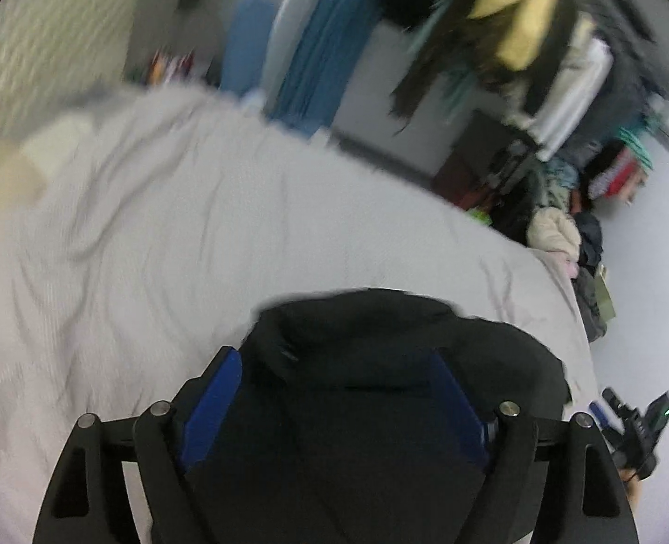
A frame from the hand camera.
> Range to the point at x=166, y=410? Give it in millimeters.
About 66 millimeters.
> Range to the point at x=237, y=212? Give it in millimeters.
About 492 millimeters.
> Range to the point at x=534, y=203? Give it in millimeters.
About 1549 millimeters.
